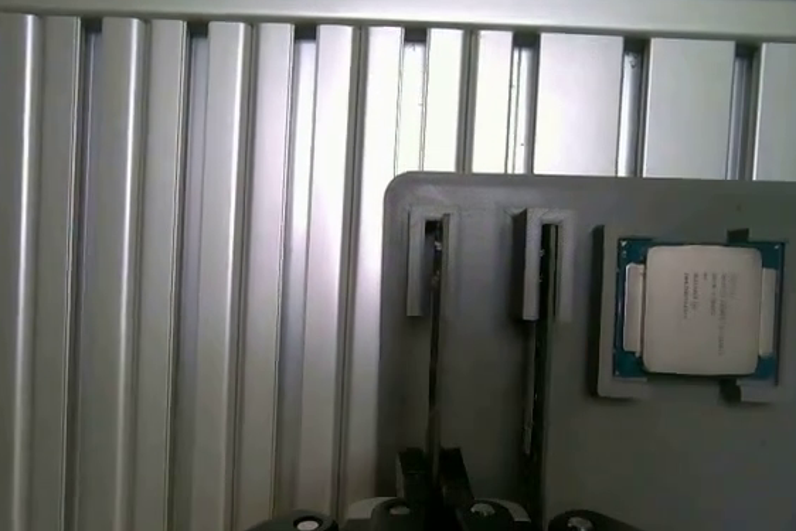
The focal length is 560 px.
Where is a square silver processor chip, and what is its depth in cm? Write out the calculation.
Position in the image: (703, 289)
Endpoints: (702, 245), (702, 374)
Apparent span = 374 − 245 = 129 px
Actual span ≈ 4.2 cm
Distance from the camera = focal length × actual span ÷ apparent span = 560 × 4.2 ÷ 129 = 18.2 cm
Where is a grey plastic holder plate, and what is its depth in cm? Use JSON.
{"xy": [731, 480], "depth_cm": 19.3}
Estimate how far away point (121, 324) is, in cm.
20.7
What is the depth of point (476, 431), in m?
0.195
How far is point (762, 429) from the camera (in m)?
0.192
